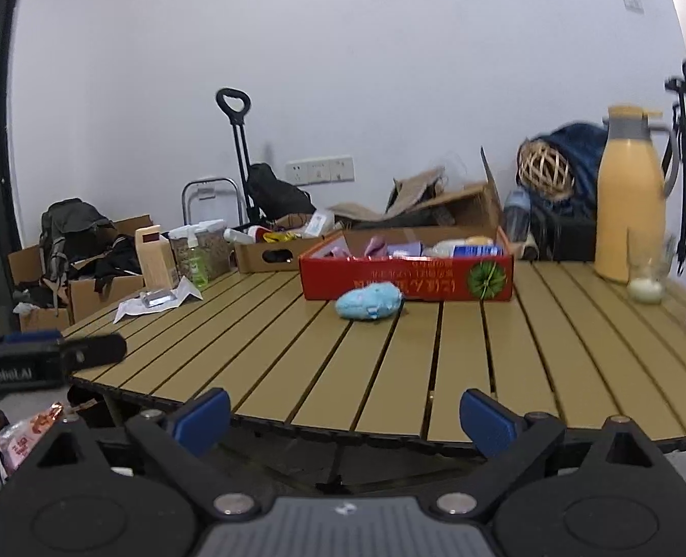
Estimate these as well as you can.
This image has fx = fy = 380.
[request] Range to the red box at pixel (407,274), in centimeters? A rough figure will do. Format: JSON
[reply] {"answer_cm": 54}
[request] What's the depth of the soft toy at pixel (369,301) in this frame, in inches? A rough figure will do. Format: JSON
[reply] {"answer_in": 19}
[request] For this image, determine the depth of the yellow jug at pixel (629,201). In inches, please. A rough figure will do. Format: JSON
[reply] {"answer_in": 19}
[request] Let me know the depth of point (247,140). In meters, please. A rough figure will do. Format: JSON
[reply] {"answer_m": 1.38}
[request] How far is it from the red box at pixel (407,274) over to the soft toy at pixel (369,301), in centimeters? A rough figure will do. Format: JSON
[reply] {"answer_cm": 9}
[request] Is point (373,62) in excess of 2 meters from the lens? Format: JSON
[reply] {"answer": false}
